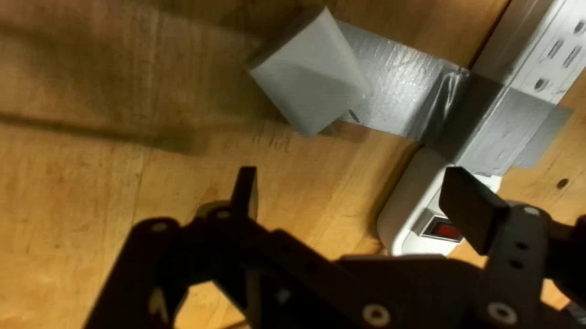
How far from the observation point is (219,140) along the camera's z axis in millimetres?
187

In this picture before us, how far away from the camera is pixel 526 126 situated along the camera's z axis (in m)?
0.19

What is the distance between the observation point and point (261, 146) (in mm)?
194

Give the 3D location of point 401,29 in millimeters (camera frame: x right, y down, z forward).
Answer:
(56, -72, 177)

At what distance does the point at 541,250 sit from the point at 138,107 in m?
0.17

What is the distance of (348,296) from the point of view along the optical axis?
71mm

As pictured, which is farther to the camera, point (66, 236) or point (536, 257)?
point (66, 236)

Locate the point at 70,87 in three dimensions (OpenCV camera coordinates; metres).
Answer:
(-0.104, -0.037, 0.157)

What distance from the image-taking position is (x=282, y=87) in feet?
0.49

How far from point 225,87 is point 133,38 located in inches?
1.81

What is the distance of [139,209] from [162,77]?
8.2 centimetres

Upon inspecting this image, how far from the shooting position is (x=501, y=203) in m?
0.13

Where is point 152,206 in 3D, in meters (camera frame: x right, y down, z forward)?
(-0.084, 0.024, 0.199)

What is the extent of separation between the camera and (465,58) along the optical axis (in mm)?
194

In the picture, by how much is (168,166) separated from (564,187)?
1.005 feet

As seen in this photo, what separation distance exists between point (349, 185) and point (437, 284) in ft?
0.45

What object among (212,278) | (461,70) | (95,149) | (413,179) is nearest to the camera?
(212,278)

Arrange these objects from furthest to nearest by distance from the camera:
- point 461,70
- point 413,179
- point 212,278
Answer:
point 413,179, point 461,70, point 212,278

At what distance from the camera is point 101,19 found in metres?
0.15

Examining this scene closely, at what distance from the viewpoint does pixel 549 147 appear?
25.0 centimetres

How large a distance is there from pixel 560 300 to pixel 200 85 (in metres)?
0.43

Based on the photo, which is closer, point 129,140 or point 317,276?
point 317,276
